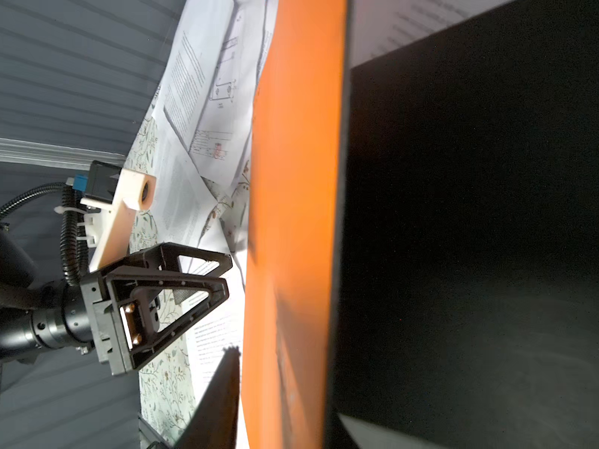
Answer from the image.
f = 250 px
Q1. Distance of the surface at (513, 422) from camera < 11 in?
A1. Yes

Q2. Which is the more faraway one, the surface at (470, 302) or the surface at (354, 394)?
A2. The surface at (354, 394)

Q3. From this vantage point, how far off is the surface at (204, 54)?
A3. 14.4 in

